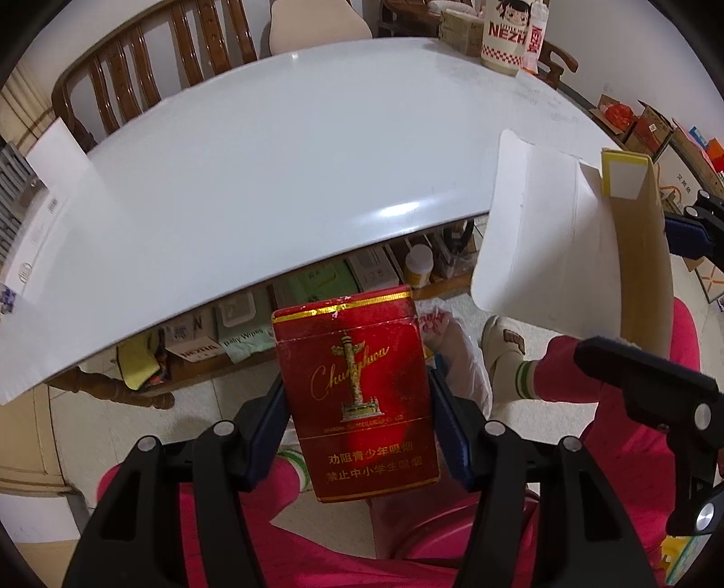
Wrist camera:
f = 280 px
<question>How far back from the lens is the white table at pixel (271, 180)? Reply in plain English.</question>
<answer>That's 18.7 cm.</answer>
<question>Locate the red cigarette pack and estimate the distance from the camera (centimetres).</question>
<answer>(357, 398), 10.1 cm</answer>
